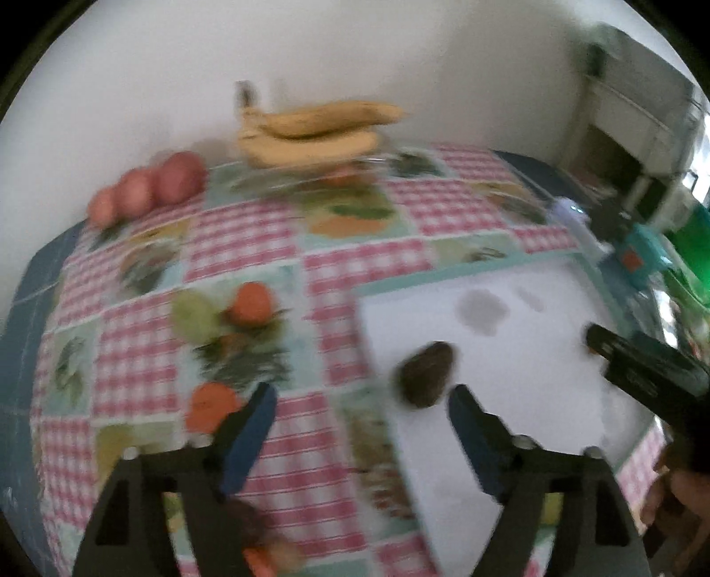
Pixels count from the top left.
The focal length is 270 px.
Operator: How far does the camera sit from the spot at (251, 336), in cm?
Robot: 21.4 cm
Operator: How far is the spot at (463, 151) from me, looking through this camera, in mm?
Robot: 406 mm
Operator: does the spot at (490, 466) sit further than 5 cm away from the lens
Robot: yes
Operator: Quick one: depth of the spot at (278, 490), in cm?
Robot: 15.4 cm
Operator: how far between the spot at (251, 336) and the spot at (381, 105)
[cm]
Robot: 30.5 cm
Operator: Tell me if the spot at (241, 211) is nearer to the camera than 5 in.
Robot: no
